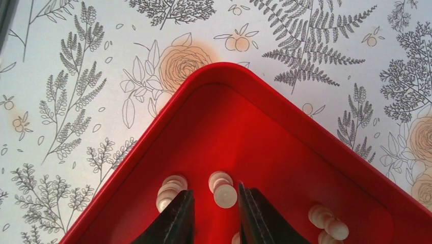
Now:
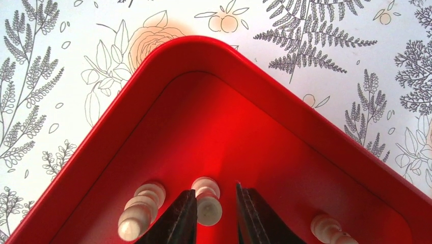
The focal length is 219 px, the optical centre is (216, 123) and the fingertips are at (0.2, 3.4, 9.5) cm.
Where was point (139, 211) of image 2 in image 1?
[172, 193]
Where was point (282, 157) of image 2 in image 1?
[285, 156]
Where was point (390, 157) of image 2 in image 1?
[376, 157]
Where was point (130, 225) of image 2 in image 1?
[166, 203]
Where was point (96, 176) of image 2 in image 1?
[132, 168]
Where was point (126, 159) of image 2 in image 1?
[156, 154]
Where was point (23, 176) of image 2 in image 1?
[71, 167]
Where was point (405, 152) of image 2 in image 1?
[388, 153]
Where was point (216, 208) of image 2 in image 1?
[232, 194]
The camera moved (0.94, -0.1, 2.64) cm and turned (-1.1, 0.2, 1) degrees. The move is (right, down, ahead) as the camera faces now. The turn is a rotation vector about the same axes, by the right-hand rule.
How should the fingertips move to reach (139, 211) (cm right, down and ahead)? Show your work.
Match in image 1: (172, 193)
Lens distortion: small
With the camera's turn undone = (172, 193) rotated by (1.1, -0.2, -1) degrees = (173, 189)
Disparity in x = 173 - 139 = 34 px
Pixels from centre = 173 - 216 = -43 px
Depth = (focal length * move right - pixels from centre * move ahead) / disparity = (219 * 0.94 - (-43) * 2.64) / 34 = (205.86 - (-113.52)) / 34 = 319.38 / 34 = 9.4 cm
Right of the camera = (x - centre x) * depth / focal length = (139 - 216) * 9.4 / 219 = -3.3 cm
Down from the camera = (y - centre y) * depth / focal length = (211 - 123) * 9.4 / 219 = 3.8 cm
From the fingertips = (right, down, depth) - fingertips = (-3.3, 3.8, 9.4) - (0.2, 3.4, 9.5) = (-3.5, 0.4, -0.1) cm
Between the fingers? maybe
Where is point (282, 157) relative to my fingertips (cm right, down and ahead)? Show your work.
Match in image 1: (285, 156)
Lens distortion: small
With the camera's turn undone = (285, 156) rotated by (1.1, -0.2, -1) degrees = (285, 150)
Disparity in y = 150 - 157 = -7 px, too small to triangulate
Estimated depth: about 12.8 cm
Right of the camera = (x - centre x) * depth / focal length = (282 - 216) * 12.8 / 219 = 3.9 cm
Down from the camera = (y - centre y) * depth / focal length = (157 - 123) * 12.8 / 219 = 2.0 cm
From the fingertips = (right, down, depth) - fingertips = (3.9, 2.0, 12.8) - (0.2, 3.4, 9.5) = (3.7, -1.4, 3.3) cm
Between the fingers? no
